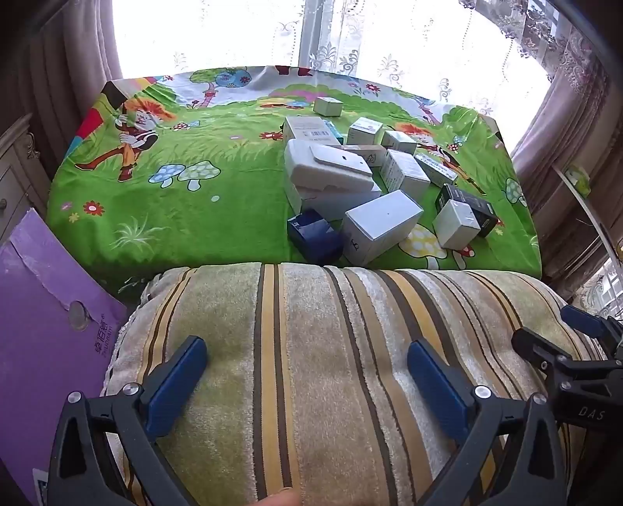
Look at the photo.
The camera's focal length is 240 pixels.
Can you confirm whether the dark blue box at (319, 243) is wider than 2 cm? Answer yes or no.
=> Yes
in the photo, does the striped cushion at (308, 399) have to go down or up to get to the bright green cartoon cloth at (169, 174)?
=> Up
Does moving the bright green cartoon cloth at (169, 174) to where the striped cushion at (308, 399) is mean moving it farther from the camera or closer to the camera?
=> Closer
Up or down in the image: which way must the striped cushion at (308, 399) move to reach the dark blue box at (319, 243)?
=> Up
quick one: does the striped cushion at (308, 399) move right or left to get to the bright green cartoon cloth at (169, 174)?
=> Left
